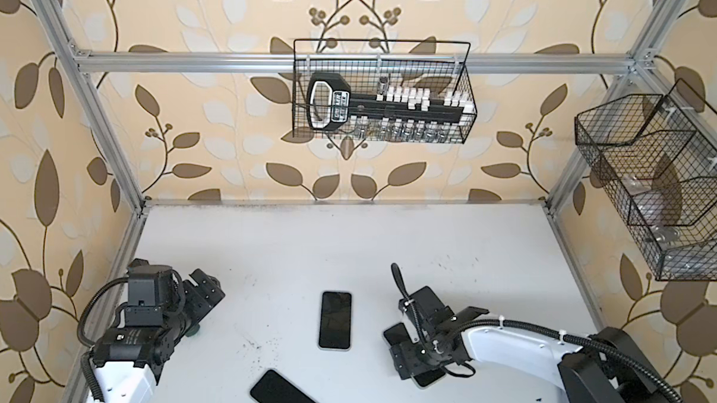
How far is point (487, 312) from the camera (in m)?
0.67
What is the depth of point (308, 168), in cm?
117.5
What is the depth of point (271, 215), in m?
1.22
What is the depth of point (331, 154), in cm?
113.8
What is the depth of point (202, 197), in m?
1.25
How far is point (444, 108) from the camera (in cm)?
83.9
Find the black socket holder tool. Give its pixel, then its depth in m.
(398, 113), 0.846 m
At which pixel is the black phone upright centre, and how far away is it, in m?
(335, 318), 0.987 m
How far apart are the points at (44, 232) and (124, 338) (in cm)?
46.5
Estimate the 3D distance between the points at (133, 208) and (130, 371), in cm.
84.3
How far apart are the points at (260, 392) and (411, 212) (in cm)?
63.3
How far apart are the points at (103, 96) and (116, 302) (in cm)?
48.6
